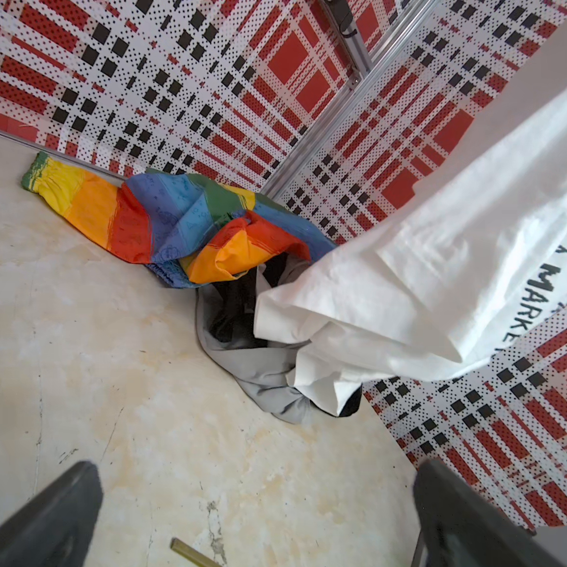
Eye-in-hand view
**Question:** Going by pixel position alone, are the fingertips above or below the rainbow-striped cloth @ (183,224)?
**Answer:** below

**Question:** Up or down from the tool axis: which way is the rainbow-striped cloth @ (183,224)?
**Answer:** down

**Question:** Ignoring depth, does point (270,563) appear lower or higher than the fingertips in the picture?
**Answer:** lower

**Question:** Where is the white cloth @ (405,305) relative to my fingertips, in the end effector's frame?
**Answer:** 13.7 cm right, 5.7 cm down and 19.9 cm forward

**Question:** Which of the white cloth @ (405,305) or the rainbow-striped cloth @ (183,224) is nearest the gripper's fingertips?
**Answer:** white cloth

